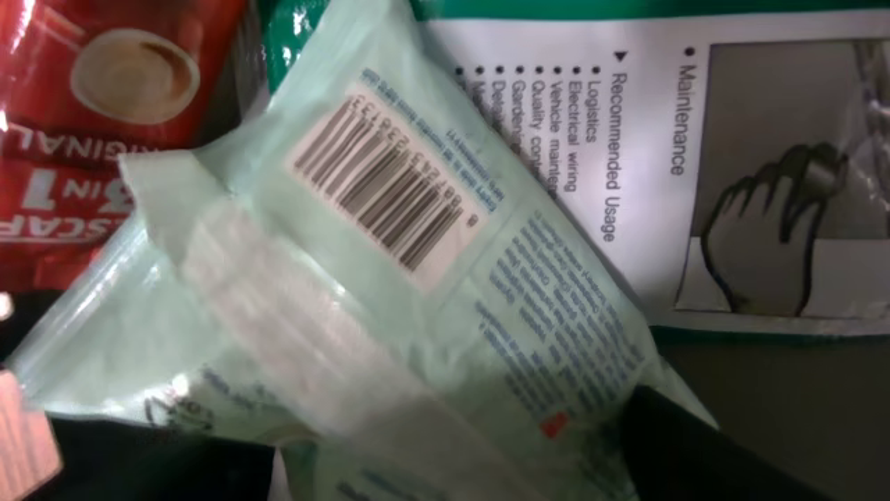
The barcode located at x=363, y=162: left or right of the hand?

left

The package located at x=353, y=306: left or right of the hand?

left

